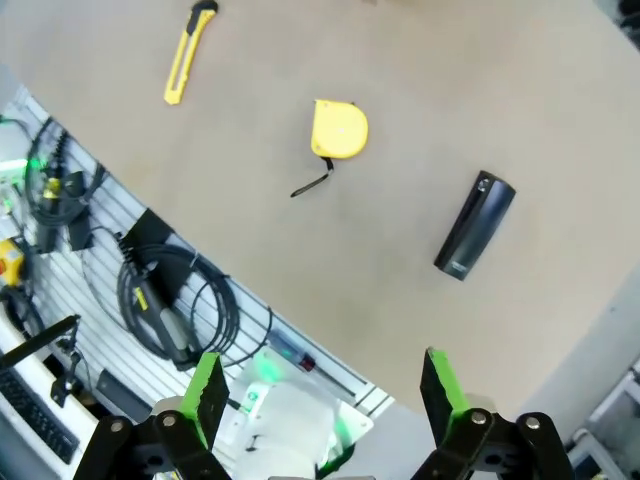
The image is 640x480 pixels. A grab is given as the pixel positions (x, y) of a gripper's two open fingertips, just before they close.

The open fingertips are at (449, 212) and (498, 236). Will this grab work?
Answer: Yes

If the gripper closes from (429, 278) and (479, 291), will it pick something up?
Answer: No

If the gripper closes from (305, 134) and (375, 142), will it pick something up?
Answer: Yes

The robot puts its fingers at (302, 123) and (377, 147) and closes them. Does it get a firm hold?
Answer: Yes

